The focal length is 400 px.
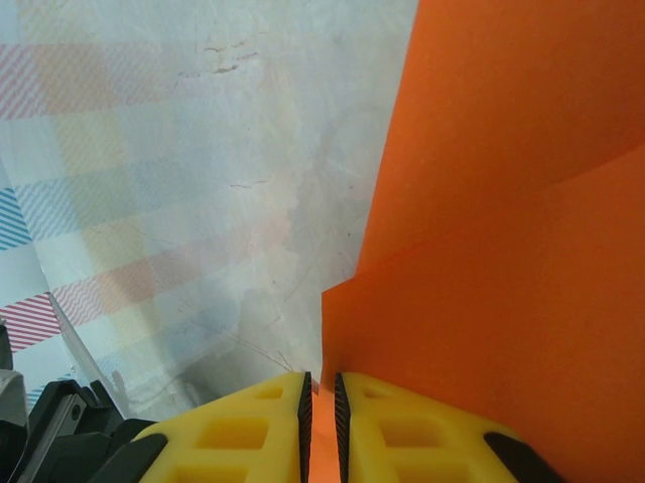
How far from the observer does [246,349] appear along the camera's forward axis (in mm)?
130

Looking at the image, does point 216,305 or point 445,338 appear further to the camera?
point 216,305

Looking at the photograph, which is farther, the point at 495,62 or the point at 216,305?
the point at 216,305

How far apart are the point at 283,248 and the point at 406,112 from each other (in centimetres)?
4.7

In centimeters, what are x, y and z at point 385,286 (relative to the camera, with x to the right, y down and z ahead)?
(1.2, 0.8, 7.2)

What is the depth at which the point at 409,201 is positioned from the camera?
63mm

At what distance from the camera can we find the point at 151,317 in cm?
20.4

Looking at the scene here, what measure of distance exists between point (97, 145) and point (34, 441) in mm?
122

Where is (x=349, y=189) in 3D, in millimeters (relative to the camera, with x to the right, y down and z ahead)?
(6, -10, 73)

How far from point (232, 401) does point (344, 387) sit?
2.2 cm

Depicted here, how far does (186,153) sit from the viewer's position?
116mm

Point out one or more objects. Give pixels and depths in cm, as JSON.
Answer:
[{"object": "layered paper", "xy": [503, 221], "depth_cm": 5.2}]

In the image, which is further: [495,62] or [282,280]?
[282,280]

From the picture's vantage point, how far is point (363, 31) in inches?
2.37

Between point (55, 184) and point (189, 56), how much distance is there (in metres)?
0.241

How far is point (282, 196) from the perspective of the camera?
8.9cm

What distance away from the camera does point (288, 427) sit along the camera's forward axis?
0.064 metres

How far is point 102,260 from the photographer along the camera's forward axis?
0.245 m
